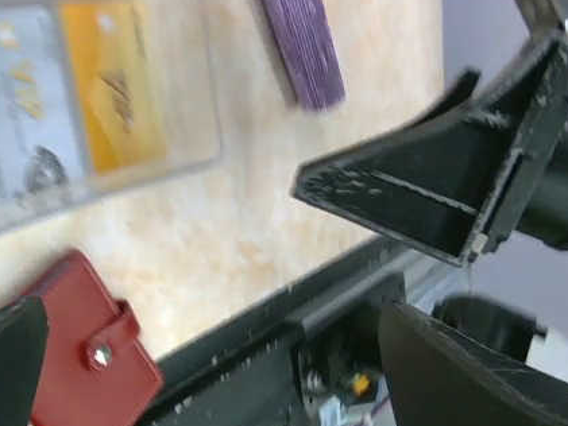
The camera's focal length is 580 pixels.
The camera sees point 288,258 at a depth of 47.7 centimetres.
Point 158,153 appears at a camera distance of 32.9 centimetres.
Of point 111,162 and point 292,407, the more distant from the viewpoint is point 292,407.
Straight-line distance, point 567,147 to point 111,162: 22.1 centimetres.
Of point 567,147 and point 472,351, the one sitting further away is point 567,147.
